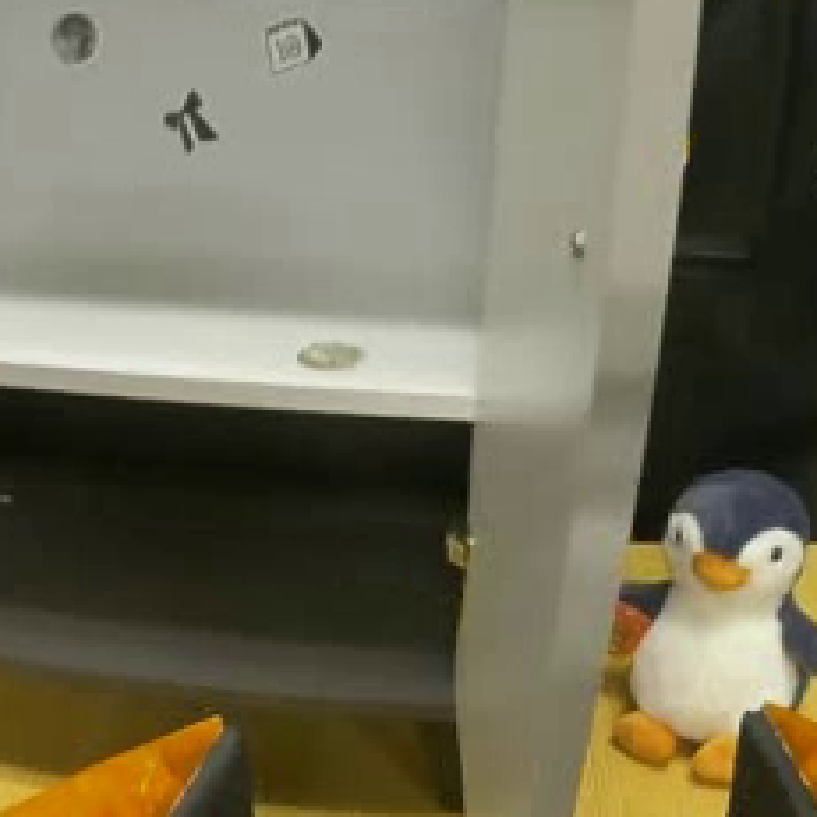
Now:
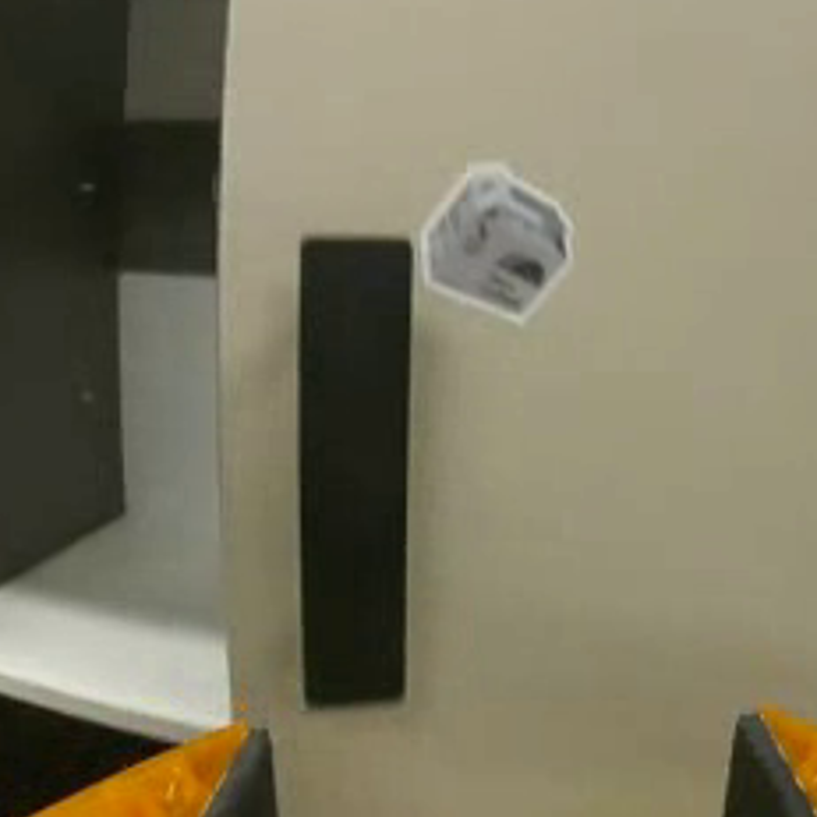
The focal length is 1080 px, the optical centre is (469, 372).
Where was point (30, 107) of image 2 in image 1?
out of view
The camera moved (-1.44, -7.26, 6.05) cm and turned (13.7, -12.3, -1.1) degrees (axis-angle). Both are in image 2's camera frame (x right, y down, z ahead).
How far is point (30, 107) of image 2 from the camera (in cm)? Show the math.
In image 1: out of view, so can't triangulate
Depth by eye ≈ 61.0 cm
